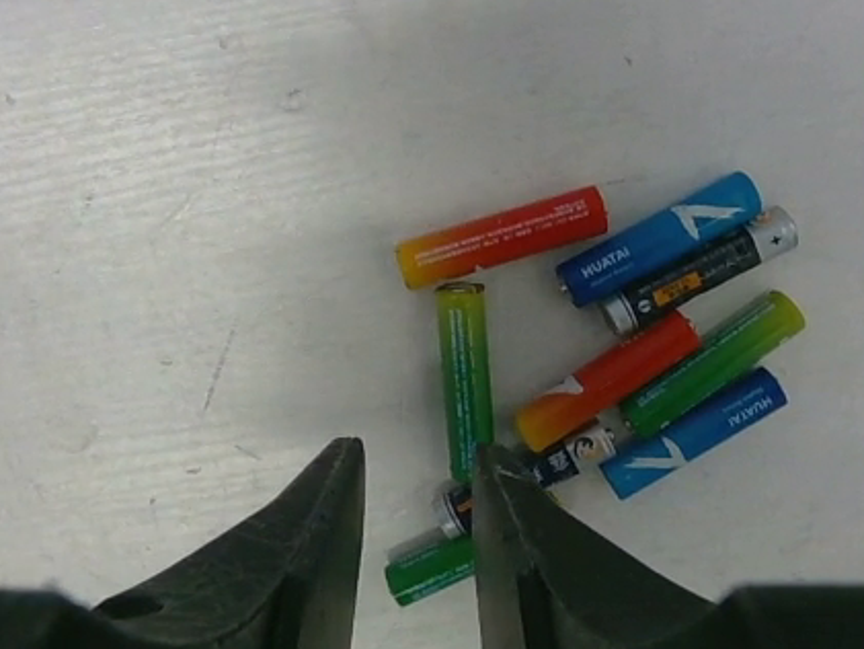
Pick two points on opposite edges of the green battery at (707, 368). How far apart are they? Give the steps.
True size ≈ 4.3 cm
Endpoints: (632, 428), (792, 303)
Size in the image = √((792 − 632)² + (428 − 303)²) = 203 px
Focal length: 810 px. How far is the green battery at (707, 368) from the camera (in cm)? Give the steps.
Distance from the camera = focal length × true size / size in the image = 810 × 4.3 / 203 = 17.2 cm
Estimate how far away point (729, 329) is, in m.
0.173
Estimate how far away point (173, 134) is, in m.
0.161
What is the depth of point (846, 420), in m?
0.188
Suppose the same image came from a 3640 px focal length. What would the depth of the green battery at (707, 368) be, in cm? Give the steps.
Distance from the camera = focal length × true size / size in the image = 3640 × 4.3 / 203 = 77.1 cm
